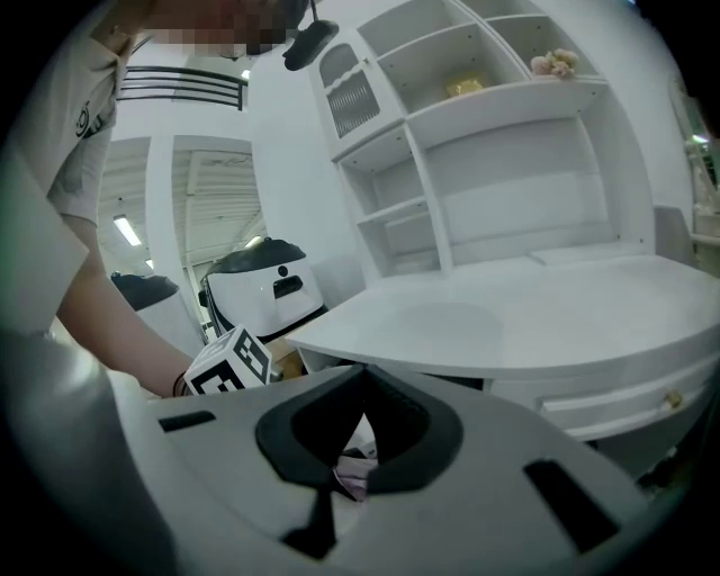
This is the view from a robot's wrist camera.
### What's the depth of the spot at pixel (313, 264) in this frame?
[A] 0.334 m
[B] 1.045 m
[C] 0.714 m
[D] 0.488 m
[B]

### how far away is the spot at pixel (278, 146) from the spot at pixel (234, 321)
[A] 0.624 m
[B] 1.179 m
[B]

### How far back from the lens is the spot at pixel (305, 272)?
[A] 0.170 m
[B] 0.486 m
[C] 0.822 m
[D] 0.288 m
[C]

